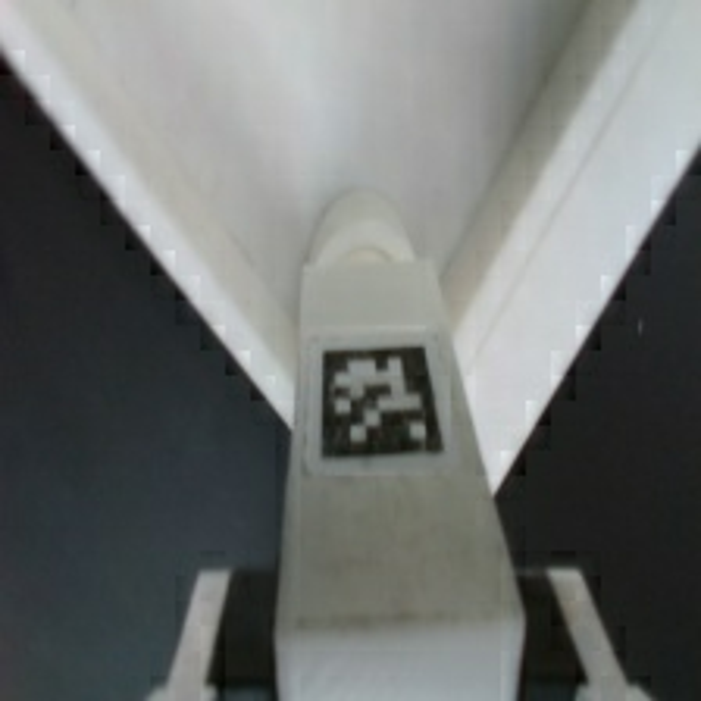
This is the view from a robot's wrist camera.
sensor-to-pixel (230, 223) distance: 15 cm
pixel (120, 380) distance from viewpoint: 16 cm
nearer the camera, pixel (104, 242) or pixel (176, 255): pixel (176, 255)
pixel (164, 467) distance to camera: 17 cm
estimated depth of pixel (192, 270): 13 cm
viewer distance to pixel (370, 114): 15 cm
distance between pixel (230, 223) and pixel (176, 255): 3 cm
